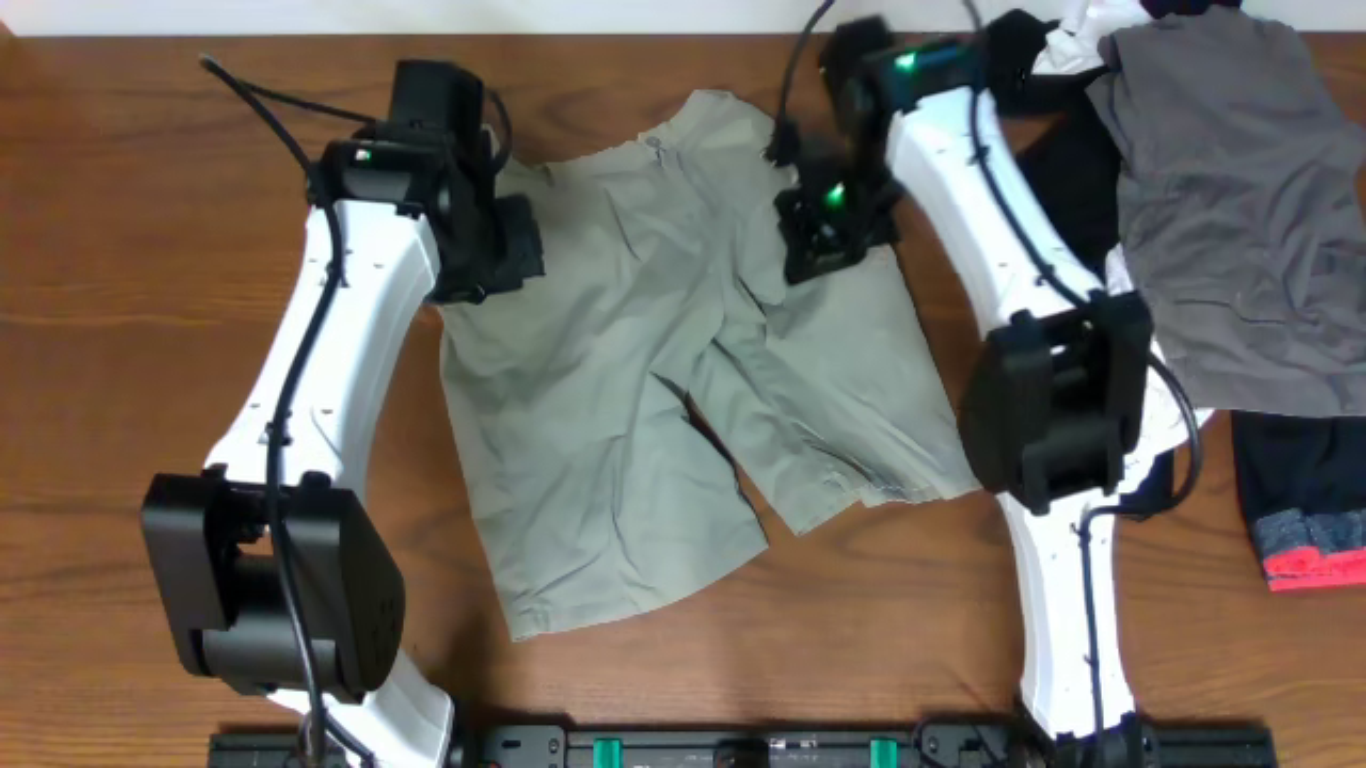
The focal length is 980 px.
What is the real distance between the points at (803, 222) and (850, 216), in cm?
4.1
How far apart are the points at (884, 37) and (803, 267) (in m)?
0.19
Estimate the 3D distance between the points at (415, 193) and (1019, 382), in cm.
35.7
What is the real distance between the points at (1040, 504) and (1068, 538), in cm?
3.8
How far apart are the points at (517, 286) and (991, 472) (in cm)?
37.5
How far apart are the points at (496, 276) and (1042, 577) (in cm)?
44.0
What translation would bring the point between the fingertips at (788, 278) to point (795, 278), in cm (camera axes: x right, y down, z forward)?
0.4, 0.2, -1.9
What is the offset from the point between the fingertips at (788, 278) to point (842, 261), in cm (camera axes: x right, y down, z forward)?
3.6, -0.6, -8.1
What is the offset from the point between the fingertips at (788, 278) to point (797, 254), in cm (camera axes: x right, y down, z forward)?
-0.3, -0.9, -9.5
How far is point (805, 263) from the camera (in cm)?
80.2
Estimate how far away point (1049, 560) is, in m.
0.62
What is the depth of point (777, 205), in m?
0.81
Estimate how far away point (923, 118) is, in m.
0.64
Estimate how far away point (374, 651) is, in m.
0.48
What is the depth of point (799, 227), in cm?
79.8
